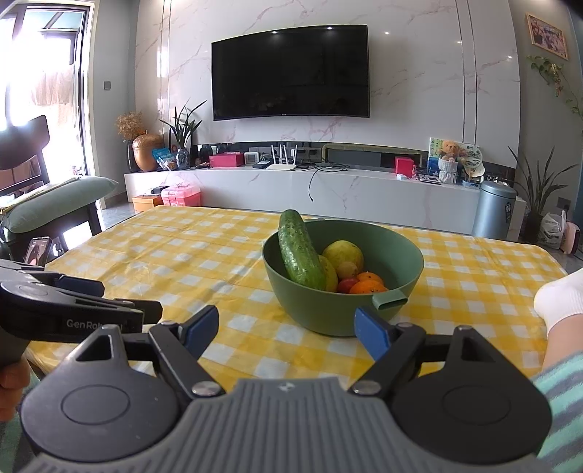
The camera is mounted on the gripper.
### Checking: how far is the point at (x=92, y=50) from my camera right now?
The depth is 1.631 metres.

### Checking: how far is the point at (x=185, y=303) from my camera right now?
The depth is 0.357 metres.

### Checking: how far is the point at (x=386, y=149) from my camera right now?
The depth is 1.801 metres.

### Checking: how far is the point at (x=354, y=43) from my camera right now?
The depth is 1.426 metres.

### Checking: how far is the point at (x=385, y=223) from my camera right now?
The depth is 1.739 metres.

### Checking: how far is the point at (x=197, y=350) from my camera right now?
The depth is 0.101 metres.

